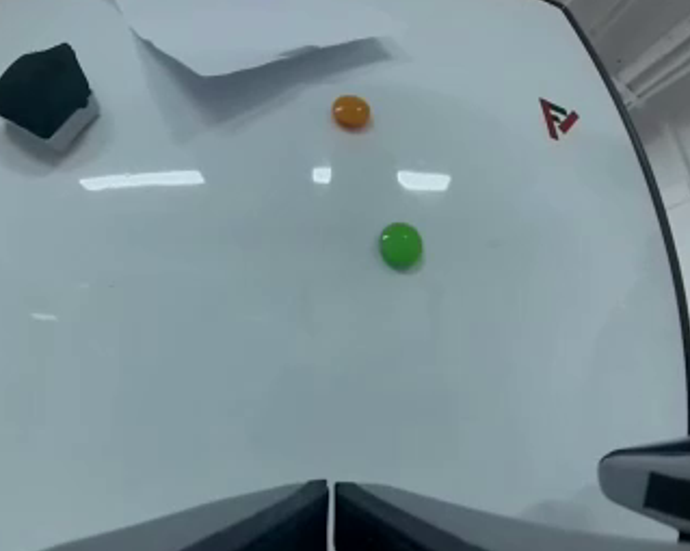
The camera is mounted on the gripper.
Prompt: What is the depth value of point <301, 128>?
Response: 9.8 in

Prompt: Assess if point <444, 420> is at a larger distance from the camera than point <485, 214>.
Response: no

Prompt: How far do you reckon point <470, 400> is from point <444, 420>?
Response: 0.9 in

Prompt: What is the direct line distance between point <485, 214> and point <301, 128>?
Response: 6.3 in

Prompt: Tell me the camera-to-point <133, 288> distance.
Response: 7.6 in

